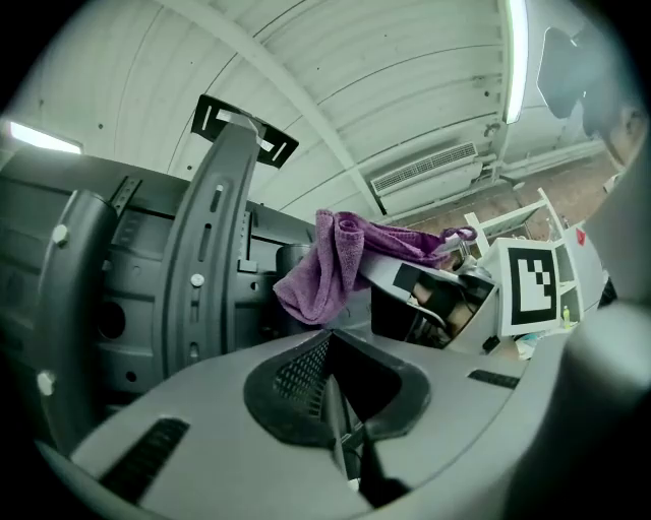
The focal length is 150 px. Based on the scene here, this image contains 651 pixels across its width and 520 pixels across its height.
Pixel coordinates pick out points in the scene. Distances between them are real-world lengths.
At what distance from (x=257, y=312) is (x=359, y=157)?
71.25 inches

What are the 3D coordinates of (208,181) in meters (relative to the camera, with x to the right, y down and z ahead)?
(-0.148, -0.090, 0.149)

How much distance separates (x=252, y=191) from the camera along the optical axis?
68.31 inches

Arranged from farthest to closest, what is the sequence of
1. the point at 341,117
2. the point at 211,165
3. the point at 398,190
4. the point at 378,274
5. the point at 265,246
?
the point at 398,190, the point at 341,117, the point at 265,246, the point at 211,165, the point at 378,274

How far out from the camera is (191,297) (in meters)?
0.110

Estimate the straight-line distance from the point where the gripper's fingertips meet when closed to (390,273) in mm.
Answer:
55

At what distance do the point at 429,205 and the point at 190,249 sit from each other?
2.444m

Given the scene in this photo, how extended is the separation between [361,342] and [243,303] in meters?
0.128

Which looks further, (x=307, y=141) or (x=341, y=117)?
(x=307, y=141)

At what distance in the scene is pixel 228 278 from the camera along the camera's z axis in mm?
141

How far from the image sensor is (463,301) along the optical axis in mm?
83

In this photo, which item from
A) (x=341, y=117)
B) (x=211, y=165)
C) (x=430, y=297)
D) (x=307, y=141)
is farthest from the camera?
(x=307, y=141)

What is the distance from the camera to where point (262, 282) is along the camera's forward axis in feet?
0.565

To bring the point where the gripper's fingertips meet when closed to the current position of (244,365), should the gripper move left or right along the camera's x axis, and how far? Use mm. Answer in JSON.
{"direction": "left", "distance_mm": 46}

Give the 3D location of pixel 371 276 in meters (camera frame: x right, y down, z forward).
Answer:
(0.035, 0.018, 0.121)

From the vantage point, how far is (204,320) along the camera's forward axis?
11.2 centimetres

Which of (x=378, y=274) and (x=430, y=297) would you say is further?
(x=378, y=274)

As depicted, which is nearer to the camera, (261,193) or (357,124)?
(357,124)

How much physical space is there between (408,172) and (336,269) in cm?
185.6

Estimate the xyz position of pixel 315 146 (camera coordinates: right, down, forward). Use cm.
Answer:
(-12.5, -106.5, 132.7)

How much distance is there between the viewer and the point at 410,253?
4.18 inches

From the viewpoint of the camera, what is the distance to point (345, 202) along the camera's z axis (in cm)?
221.0

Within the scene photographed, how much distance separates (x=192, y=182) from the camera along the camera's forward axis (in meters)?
0.139

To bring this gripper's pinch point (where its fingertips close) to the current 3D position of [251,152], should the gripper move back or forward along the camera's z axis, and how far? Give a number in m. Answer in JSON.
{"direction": "forward", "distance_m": 0.105}

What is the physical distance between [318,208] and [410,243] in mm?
2277

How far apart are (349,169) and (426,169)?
2.844 ft

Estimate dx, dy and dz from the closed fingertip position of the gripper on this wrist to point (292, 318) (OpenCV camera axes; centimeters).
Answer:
(-4.4, 1.1, 3.6)
